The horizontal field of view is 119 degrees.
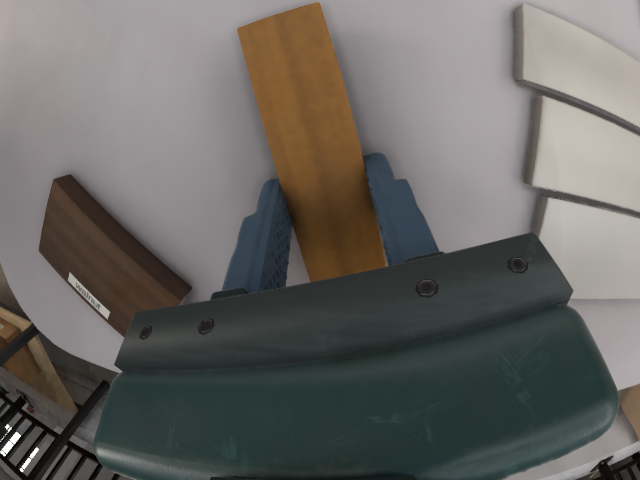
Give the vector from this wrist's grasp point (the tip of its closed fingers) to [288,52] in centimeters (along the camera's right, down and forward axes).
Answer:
(-1.7, -5.4, -3.2)

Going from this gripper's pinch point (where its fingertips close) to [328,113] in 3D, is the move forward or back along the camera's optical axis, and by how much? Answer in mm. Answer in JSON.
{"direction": "back", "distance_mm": 24}

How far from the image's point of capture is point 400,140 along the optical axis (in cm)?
16.0

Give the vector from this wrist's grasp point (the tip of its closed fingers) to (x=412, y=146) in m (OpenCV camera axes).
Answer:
(0.048, -0.024, 0.010)

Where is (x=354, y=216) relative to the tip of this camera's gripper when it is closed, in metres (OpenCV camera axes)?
(0.013, 0.017, -0.008)

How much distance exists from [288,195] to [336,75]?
59 millimetres

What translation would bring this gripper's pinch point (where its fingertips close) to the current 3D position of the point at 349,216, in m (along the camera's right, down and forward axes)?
(0.010, 0.017, -0.008)

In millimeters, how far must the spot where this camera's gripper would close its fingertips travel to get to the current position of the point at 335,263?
40

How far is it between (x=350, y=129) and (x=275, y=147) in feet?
0.113

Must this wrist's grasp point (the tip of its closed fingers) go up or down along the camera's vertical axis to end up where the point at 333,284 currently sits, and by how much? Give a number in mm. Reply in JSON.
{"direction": "down", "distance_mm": 38}

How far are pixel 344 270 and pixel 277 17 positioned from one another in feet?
0.412

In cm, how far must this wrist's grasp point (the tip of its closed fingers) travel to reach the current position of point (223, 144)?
6.9

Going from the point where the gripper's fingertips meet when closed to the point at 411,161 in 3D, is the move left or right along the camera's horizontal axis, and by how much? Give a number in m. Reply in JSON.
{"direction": "right", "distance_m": 0.048}

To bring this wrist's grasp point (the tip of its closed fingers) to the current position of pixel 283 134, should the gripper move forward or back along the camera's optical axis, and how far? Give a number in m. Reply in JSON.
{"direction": "back", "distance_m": 0.019}

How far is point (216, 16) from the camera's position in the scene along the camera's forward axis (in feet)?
0.463

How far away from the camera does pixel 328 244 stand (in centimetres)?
14.8

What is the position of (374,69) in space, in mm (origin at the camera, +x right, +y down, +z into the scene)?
(29, -92, 147)

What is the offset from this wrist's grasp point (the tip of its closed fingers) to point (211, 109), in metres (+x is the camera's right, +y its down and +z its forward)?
(-0.067, -0.048, 0.012)

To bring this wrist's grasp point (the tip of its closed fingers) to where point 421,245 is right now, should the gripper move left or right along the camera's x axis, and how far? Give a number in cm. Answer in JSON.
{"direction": "right", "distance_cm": 2.6}

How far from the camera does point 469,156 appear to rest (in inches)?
6.22
